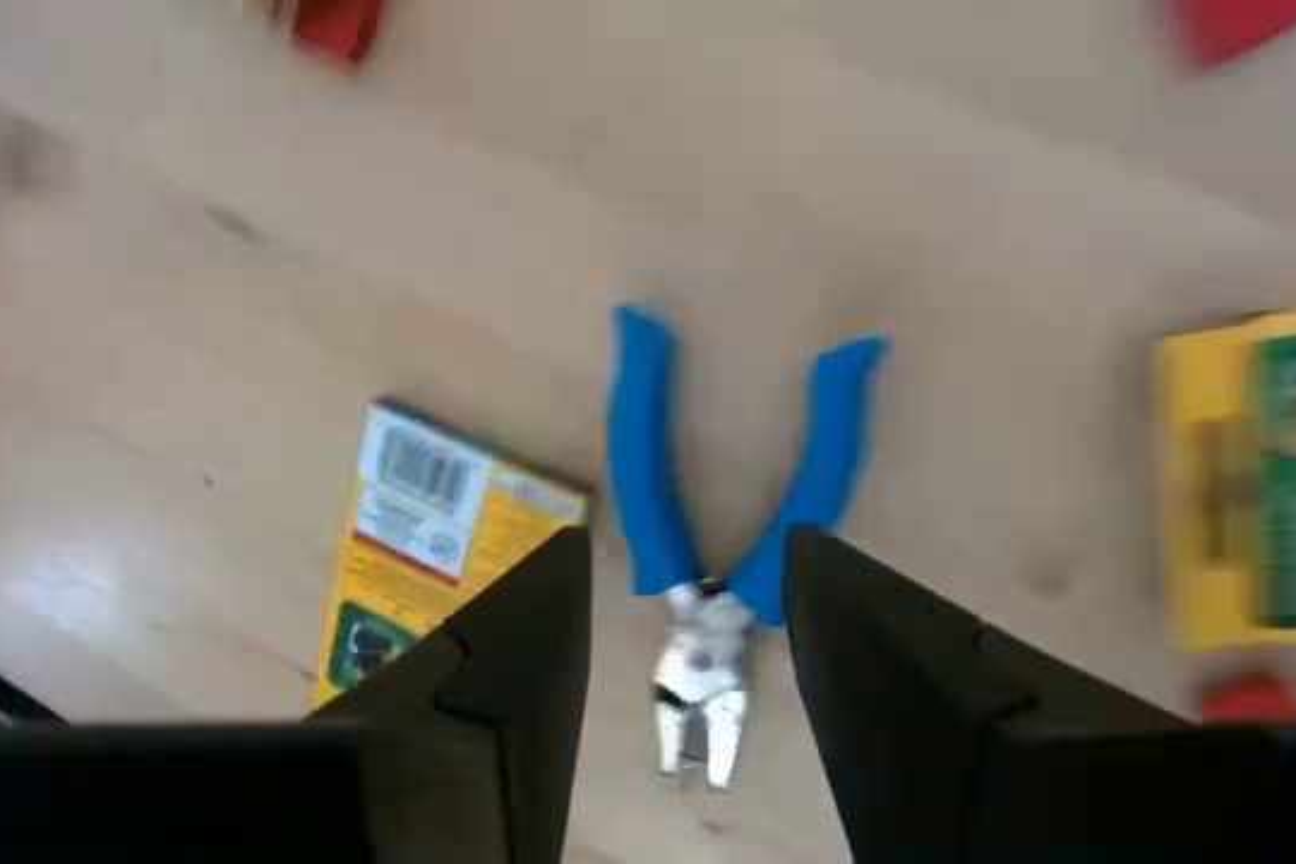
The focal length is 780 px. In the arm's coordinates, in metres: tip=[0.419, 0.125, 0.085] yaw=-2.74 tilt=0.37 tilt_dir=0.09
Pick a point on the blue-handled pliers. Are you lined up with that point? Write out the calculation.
Blue-handled pliers: pixel (649, 493)
Spot straight below the gripper: (797, 414)
Offset right in the image ≈ -0.035 m
Offset up in the image ≈ -0.021 m
Image right, in the arm's axes = (cos(yaw), sin(yaw)) = (cos(-2.74), sin(-2.74)) = (-0.920, -0.391)
Image up, in the arm's axes = (-sin(yaw), cos(yaw)) = (0.391, -0.920)
Move = offset right · image right + offset up · image up = -0.035 · (-0.920, -0.391) + (-0.021) · (0.391, -0.920) = (0.024, 0.033) m
Target = tip + move = (0.419, 0.125) + (0.024, 0.033) = (0.443, 0.158) m
Length of the move = √(0.024² + 0.033²) = 0.041 m
Lined up (within 0.02 m)? 0.041 ≥ 0.02, so no
